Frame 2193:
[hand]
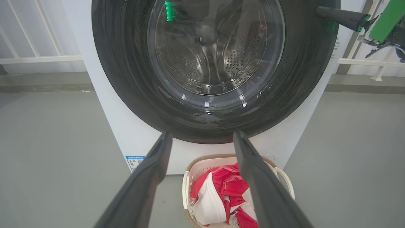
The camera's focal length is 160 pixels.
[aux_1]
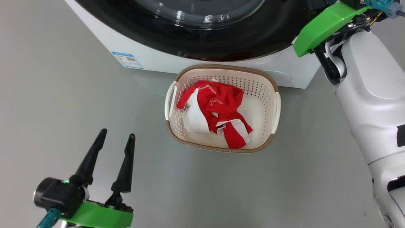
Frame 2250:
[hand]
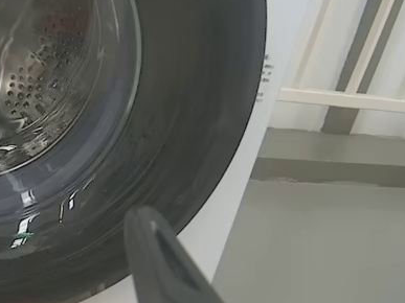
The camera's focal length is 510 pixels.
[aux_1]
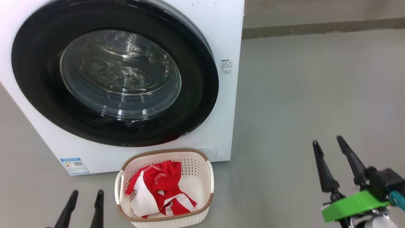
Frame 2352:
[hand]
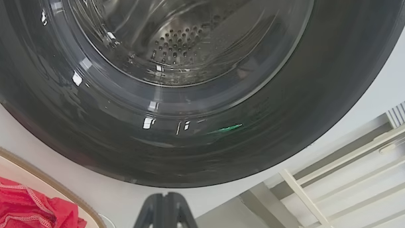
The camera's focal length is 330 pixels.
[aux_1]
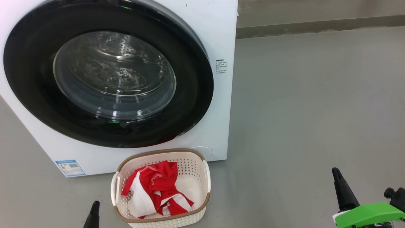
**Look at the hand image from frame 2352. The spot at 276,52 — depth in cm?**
The depth is 44.7 cm.

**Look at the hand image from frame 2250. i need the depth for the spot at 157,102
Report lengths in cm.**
Roughly 49.7 cm from the viewpoint.

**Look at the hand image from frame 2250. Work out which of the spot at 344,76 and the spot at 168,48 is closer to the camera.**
The spot at 168,48 is closer to the camera.

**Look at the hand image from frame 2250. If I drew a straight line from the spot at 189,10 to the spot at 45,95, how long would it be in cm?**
I get 15.2 cm.

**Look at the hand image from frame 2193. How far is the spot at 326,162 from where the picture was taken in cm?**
77.2 cm from the camera.

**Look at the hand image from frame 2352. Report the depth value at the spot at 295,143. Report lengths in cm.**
The camera is 44.7 cm from the spot at 295,143.

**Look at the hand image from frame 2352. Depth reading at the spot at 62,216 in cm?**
That's 39.1 cm.

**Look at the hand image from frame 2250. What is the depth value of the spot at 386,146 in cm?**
Close to 197.6 cm.

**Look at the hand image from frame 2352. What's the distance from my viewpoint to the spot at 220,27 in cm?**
About 45.8 cm from the camera.

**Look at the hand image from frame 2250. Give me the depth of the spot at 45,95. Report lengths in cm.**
The spot at 45,95 sits about 48.6 cm away.

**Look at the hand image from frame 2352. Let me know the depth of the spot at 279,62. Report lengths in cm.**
44.8 cm or so.

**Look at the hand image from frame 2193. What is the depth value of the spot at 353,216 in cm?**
Its depth is about 55.8 cm.

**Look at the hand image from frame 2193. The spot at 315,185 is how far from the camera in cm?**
Around 65.6 cm.

